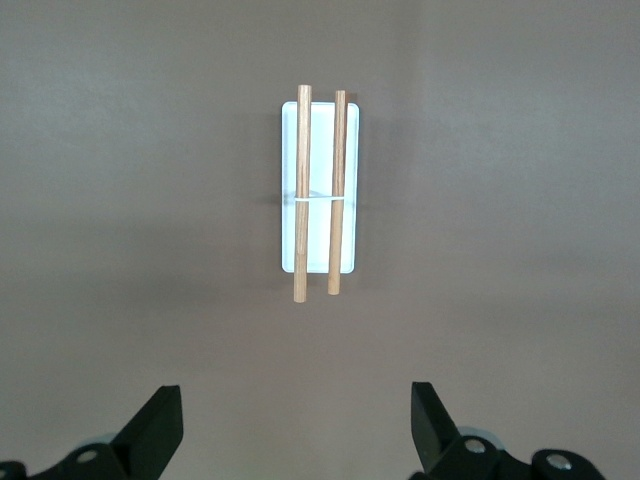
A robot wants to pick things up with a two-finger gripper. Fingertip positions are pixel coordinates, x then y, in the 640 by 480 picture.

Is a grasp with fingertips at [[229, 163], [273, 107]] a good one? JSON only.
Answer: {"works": false, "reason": "misses"}

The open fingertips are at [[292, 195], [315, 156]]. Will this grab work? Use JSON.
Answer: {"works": false, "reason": "finger_hits_object"}

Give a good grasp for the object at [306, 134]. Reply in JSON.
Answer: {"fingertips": [[287, 214], [352, 207]]}

